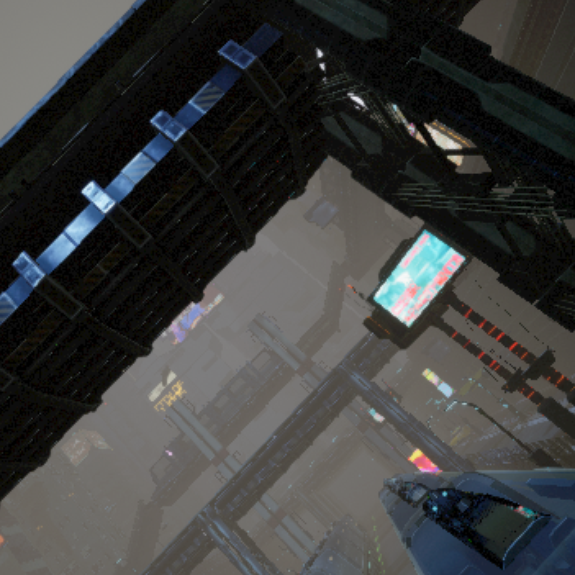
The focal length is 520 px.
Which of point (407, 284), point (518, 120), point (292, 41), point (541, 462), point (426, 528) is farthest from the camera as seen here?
point (541, 462)

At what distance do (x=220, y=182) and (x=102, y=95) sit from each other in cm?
207

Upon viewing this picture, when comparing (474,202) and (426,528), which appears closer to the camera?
(474,202)

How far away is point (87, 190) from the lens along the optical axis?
6888 mm

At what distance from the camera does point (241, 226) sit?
848cm

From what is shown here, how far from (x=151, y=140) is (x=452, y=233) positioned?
195 inches

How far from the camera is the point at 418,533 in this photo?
10.7 metres

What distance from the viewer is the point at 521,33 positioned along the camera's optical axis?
23426 mm

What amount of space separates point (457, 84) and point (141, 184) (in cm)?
412

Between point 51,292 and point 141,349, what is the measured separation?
7.24ft

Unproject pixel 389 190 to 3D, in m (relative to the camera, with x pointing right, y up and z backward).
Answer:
(1.65, 1.59, -9.21)

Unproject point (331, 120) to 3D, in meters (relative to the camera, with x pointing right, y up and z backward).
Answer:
(0.75, 3.03, -10.05)

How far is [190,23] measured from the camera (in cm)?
752

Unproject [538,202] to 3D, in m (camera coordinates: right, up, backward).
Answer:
(2.90, 0.97, -6.61)

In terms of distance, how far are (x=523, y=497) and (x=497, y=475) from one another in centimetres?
982

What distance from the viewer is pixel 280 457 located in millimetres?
34370

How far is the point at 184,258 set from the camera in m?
7.85

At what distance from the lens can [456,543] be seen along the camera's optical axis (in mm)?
10602

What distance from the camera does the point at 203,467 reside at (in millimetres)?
61676

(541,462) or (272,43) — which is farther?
(541,462)

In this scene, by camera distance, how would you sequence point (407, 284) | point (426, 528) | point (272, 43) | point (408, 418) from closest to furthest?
1. point (272, 43)
2. point (426, 528)
3. point (407, 284)
4. point (408, 418)

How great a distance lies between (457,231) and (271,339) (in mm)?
53124

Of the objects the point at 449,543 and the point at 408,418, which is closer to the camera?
the point at 449,543
